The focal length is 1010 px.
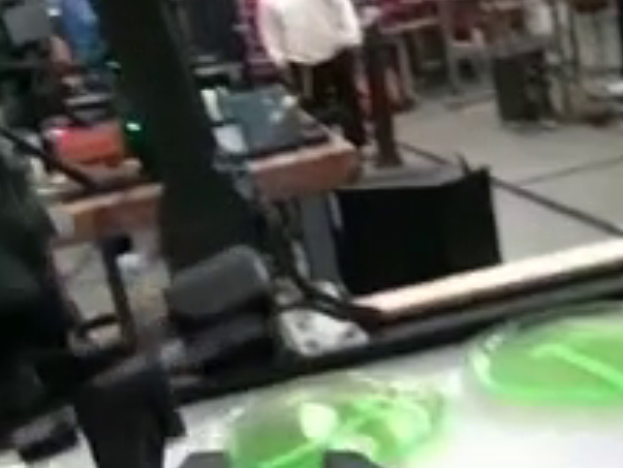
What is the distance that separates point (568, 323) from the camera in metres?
0.736

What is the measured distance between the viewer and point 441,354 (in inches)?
29.22

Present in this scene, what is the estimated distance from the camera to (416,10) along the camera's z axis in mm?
5123

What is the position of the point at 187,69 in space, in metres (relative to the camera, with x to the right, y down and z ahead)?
(-0.080, -0.102, 0.639)

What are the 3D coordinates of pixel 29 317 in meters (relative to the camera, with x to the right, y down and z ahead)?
(-0.087, 0.025, 0.300)

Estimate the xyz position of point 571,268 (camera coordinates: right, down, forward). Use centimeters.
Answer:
(20.4, 3.0, 84.1)

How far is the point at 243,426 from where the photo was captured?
26.07 inches

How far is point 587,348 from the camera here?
2.240 ft

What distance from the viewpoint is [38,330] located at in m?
0.304

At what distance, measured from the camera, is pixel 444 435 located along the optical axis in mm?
603

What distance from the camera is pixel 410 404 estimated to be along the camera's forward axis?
64.4 centimetres

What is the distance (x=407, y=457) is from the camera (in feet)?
1.906
